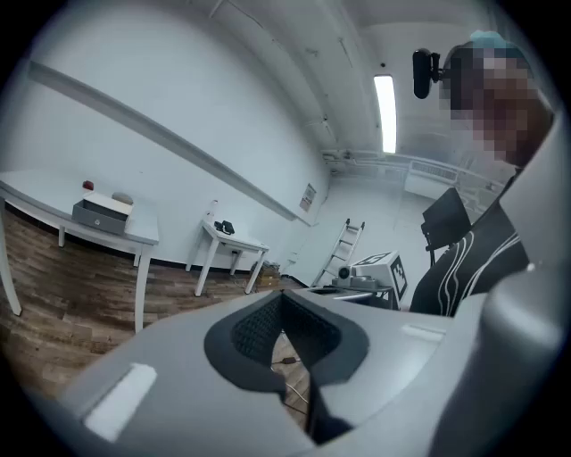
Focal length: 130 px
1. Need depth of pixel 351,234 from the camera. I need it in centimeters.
284cm
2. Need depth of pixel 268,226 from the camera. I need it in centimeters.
244cm
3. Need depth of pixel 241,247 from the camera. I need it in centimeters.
152cm
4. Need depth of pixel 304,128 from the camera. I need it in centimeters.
221cm
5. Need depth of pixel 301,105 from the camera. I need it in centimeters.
184cm
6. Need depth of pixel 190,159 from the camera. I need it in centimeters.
125cm
